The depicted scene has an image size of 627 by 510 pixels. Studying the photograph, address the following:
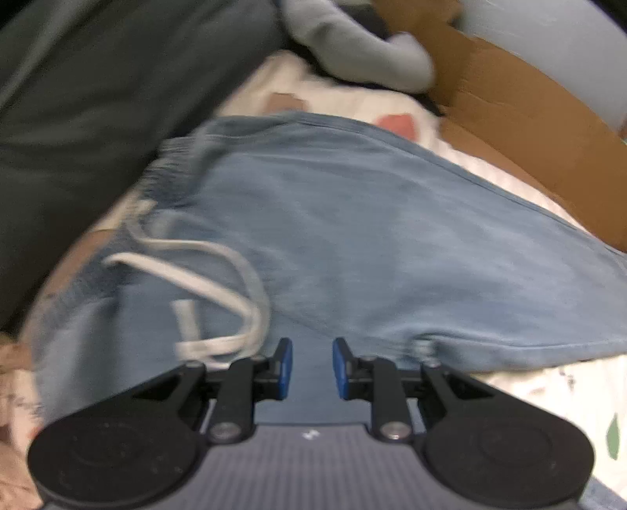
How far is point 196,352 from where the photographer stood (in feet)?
0.665

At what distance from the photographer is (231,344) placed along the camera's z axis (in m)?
0.201

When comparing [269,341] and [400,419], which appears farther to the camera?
[269,341]

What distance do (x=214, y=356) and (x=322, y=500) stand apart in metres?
0.185

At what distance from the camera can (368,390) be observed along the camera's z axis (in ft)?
0.290

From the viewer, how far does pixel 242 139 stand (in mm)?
253

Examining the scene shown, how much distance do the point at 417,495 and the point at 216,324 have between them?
0.664ft

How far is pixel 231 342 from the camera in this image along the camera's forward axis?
0.201 meters

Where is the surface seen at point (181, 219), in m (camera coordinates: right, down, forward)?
(-0.113, -0.038, 0.235)

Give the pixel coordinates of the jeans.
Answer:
[392,243]

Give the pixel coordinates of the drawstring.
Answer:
[212,288]

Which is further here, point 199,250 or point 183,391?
point 199,250

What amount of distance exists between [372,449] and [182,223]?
9.16 inches

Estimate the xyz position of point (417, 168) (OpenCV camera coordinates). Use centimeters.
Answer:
(9.3, -8.4, 23.6)

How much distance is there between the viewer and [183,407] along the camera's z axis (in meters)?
0.065

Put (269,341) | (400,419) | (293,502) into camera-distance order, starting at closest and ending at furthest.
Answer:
(293,502)
(400,419)
(269,341)

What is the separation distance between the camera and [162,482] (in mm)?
36

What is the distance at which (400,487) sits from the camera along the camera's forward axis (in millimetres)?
39

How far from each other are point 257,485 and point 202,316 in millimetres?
194
